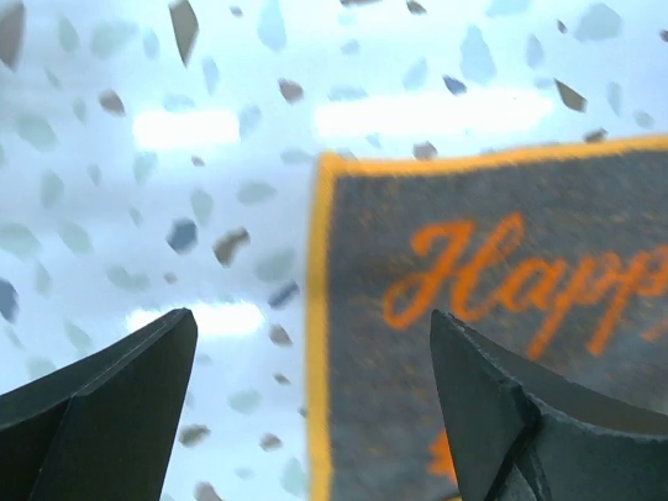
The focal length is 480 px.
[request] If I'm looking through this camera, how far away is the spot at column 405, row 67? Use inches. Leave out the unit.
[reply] 8.3
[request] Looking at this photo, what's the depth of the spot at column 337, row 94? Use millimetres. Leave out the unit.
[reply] 212
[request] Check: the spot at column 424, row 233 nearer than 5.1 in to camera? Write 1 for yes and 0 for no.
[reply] 0
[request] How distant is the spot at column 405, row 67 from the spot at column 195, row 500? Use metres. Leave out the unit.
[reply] 0.234
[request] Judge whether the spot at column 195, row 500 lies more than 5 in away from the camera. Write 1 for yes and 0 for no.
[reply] 1
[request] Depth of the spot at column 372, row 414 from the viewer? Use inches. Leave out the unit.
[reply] 9.4
